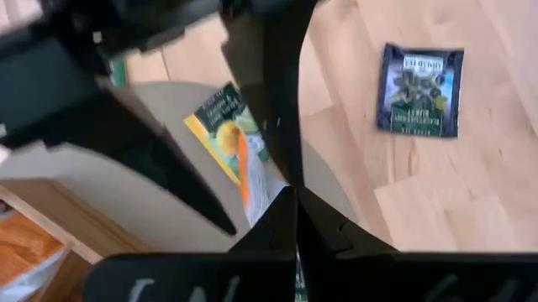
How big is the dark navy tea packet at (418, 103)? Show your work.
Real size ~ 7.3 cm
Opposite edges: (416, 134), (423, 49)
Size in pixels = sqrt((423 - 416)**2 + (134 - 49)**2) = 85 px
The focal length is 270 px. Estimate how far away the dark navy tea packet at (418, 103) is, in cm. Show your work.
Distance = focal length * real size / size in pixels = 270 * 7.3 / 85 = 23.2 cm
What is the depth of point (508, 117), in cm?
22.3
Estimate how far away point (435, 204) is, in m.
0.22
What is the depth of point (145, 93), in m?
0.25
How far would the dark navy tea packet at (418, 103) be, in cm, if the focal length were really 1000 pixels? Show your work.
Distance = focal length * real size / size in pixels = 1000 * 7.3 / 85 = 85.9 cm
